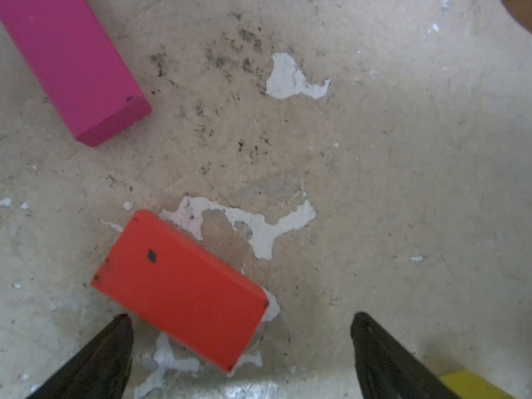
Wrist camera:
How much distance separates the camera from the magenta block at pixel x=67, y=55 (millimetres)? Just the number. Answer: 87
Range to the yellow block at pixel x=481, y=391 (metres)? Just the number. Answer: 0.106
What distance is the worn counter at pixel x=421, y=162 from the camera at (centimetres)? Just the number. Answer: 12.2
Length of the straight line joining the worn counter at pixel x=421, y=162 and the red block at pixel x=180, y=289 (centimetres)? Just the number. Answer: 12.6
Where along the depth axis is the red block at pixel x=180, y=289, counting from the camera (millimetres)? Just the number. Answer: 89
